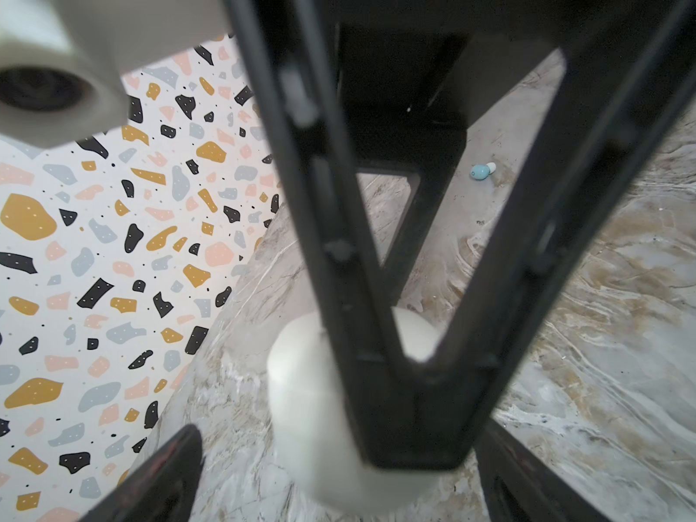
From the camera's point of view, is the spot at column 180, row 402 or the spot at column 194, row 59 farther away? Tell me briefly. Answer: The spot at column 194, row 59.
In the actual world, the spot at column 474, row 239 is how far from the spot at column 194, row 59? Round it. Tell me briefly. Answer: About 25 in apart.
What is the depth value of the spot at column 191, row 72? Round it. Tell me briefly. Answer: 23 in from the camera.
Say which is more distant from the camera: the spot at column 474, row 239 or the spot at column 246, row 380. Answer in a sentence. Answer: I think the spot at column 246, row 380.
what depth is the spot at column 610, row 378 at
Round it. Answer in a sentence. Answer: It's about 8 in away.
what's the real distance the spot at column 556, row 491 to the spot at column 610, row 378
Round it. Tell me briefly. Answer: About 8 in, straight-line.
